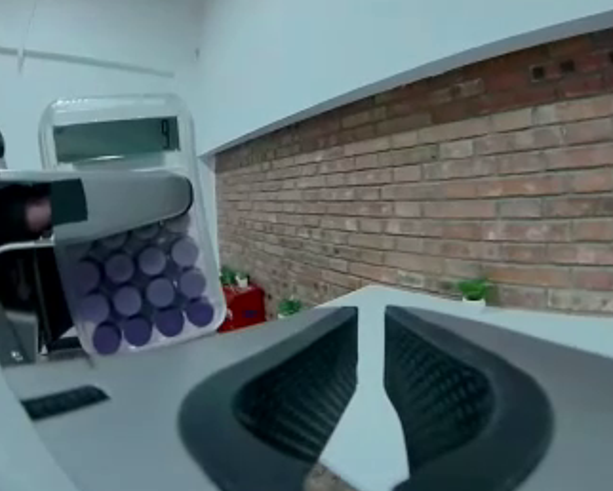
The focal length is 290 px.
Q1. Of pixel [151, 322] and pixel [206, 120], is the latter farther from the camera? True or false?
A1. True

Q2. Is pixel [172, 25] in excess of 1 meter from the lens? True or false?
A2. True

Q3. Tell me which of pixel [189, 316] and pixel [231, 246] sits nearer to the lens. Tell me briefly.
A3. Pixel [189, 316] is the nearer one.

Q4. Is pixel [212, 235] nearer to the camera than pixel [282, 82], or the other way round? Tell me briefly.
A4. Looks like pixel [282, 82].

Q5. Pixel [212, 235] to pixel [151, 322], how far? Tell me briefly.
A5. The distance is about 2.30 meters.

